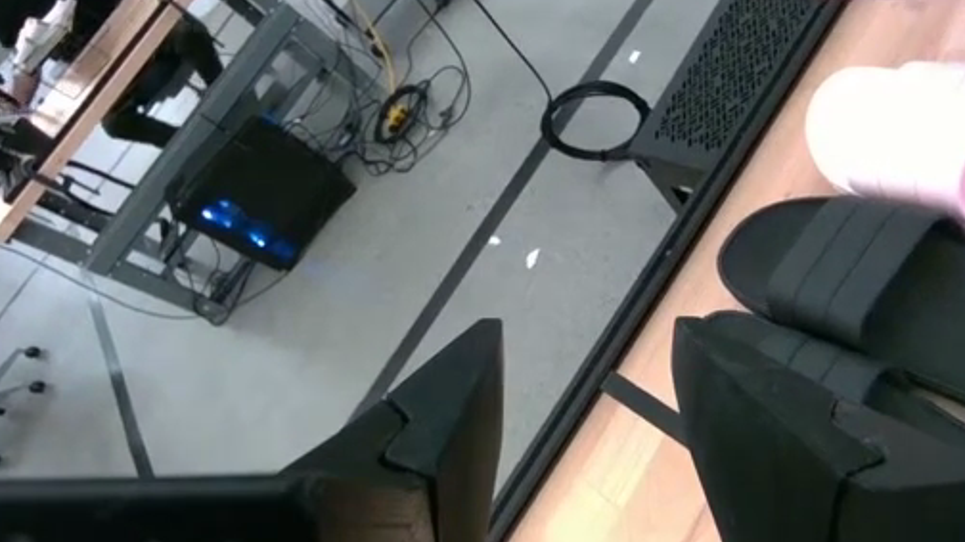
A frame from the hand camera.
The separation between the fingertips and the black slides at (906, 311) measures 31.4 cm.
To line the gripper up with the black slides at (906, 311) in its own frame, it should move 20.3 cm right and 10.6 cm down.
